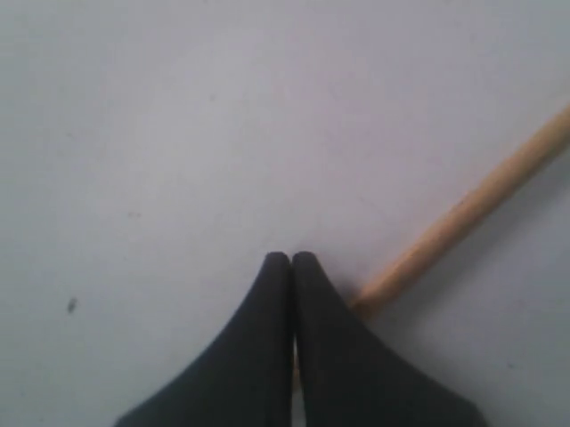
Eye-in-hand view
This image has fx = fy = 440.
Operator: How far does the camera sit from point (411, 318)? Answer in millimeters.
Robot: Point (411, 318) has a depth from the camera of 126 mm.
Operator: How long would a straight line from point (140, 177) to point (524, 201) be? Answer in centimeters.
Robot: Between point (140, 177) and point (524, 201), the distance is 12 cm.
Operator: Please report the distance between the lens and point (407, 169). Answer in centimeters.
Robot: Along the camera's viewing axis, point (407, 169) is 13 cm out.
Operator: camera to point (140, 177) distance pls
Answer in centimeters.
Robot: Point (140, 177) appears at a camera distance of 15 cm.
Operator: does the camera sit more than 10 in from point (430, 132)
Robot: no
